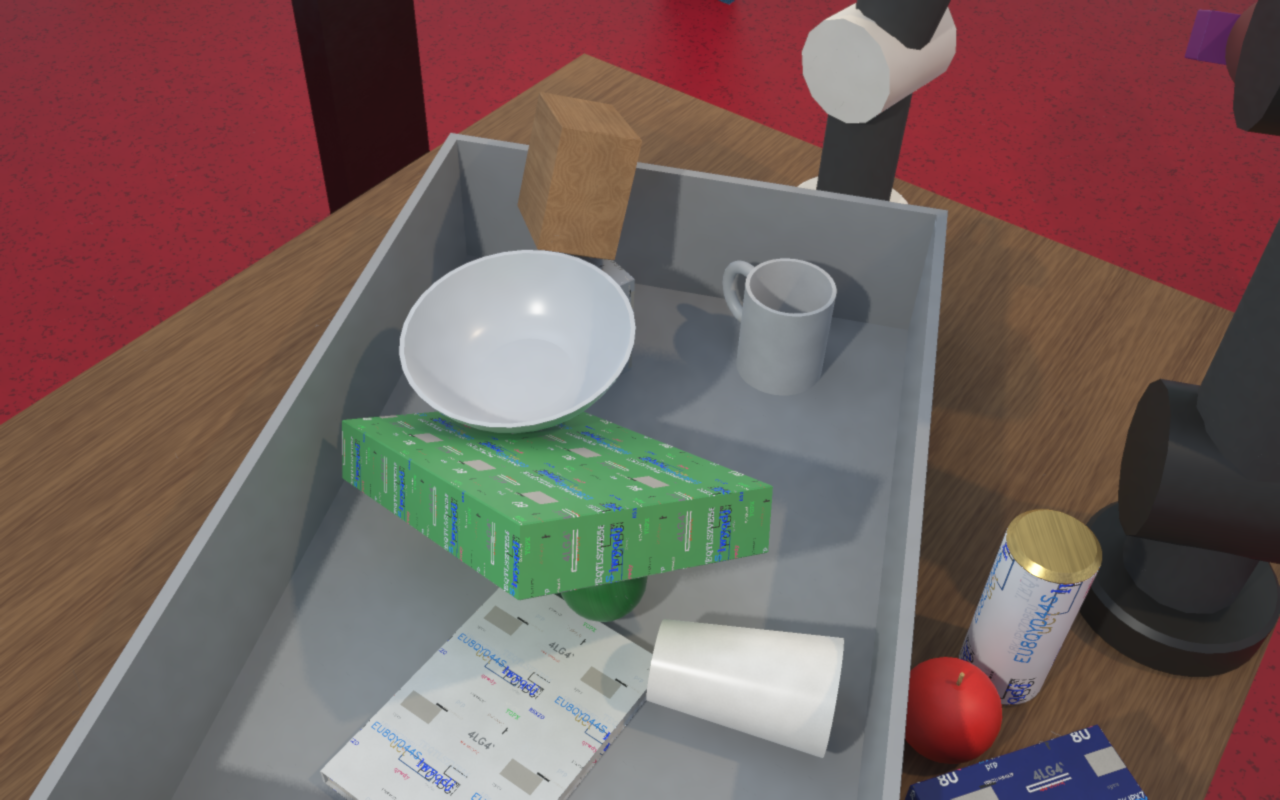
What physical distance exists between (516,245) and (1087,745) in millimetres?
608

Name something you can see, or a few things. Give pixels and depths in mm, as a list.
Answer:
- mug (776, 336): 904 mm
- cup (750, 680): 688 mm

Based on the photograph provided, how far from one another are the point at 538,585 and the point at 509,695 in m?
0.151

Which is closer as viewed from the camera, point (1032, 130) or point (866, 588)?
point (866, 588)

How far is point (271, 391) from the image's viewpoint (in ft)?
3.068

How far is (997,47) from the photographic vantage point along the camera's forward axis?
2.890 m

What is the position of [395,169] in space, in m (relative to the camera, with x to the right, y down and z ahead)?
(-0.420, -0.396, 2.077)

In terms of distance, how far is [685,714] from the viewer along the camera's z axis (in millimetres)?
743

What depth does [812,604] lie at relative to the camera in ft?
2.639

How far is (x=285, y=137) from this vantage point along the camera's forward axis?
2524 millimetres

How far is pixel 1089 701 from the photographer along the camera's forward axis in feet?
2.499

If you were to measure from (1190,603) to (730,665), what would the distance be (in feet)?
0.998

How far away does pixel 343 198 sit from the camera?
2.028 metres

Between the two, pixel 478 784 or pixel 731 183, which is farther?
pixel 731 183

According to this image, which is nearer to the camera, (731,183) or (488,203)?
(731,183)

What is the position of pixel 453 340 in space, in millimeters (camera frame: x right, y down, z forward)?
(-129, -41, 835)

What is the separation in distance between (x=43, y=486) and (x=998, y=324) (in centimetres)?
75.3

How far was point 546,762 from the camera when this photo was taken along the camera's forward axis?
702mm
